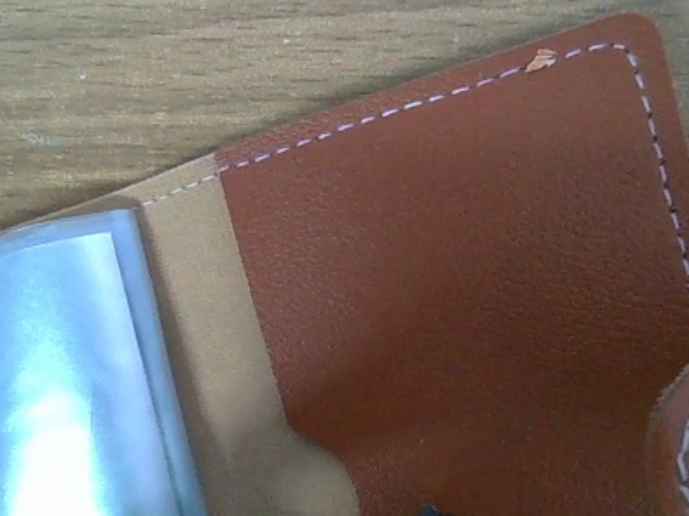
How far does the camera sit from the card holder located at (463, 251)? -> 0.094 m
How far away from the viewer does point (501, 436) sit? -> 0.093 m
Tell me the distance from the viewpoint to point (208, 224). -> 0.103 m
